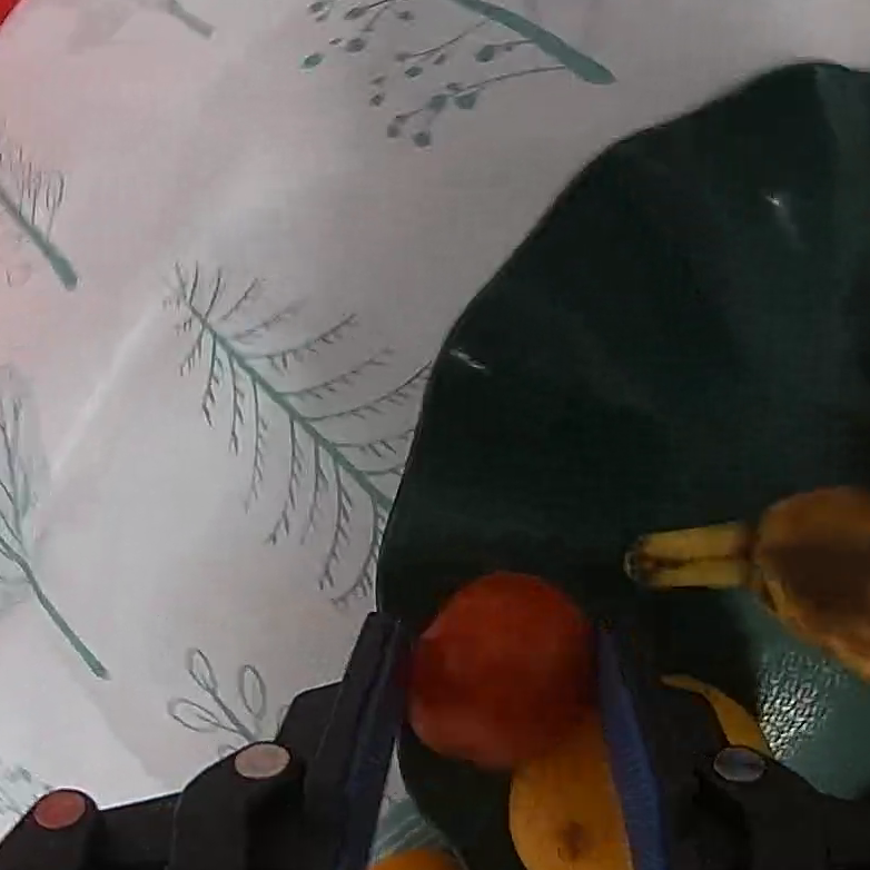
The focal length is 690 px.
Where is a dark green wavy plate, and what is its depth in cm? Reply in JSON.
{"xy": [670, 358], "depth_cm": 13.7}
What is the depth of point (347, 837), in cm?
7.2
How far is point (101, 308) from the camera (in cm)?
18.3
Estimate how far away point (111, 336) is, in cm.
18.2
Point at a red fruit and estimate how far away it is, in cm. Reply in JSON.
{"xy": [503, 664], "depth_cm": 11.1}
